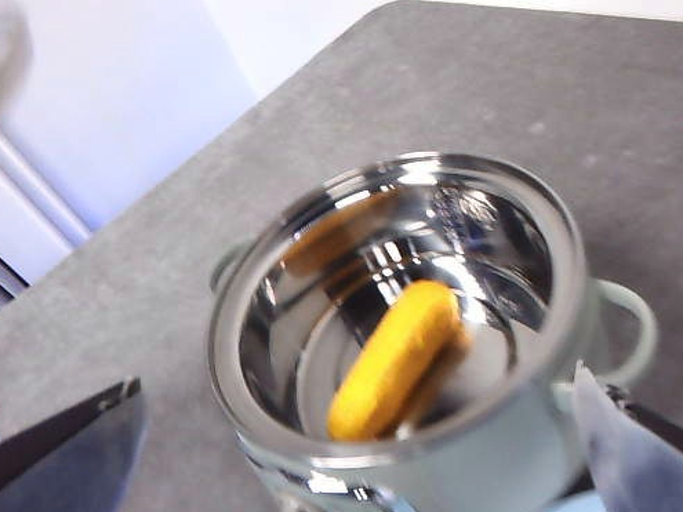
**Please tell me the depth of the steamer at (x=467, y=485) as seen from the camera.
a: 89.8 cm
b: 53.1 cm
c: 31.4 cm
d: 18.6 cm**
c: 31.4 cm

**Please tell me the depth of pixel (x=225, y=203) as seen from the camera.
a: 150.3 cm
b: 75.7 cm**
b: 75.7 cm

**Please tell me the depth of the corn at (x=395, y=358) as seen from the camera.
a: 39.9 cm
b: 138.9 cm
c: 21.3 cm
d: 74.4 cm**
a: 39.9 cm

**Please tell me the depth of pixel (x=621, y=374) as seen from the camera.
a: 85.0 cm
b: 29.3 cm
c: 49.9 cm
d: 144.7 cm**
b: 29.3 cm

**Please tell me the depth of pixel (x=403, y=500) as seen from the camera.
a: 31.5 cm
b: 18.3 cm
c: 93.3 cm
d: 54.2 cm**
a: 31.5 cm

